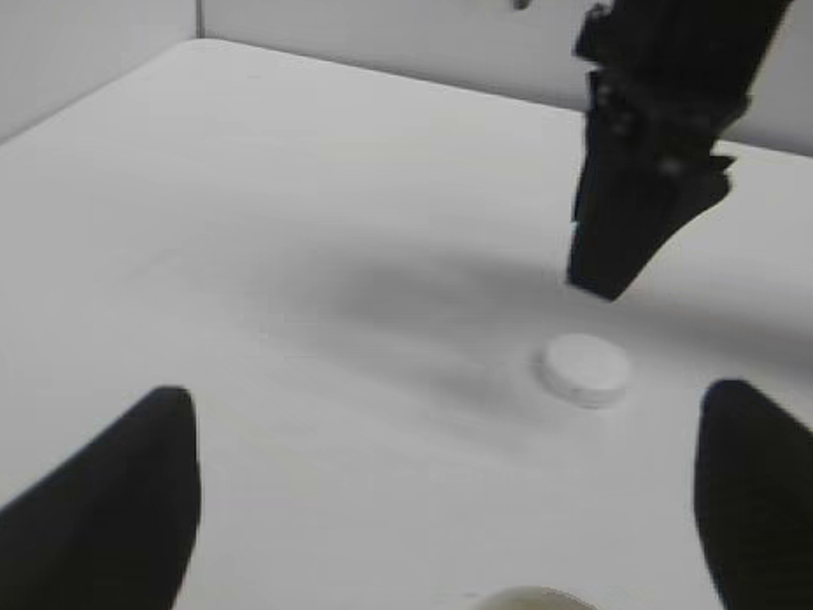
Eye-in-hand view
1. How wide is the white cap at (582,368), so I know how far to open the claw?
Close to 3.9 centimetres.
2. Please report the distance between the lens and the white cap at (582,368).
Approximately 39.5 centimetres.
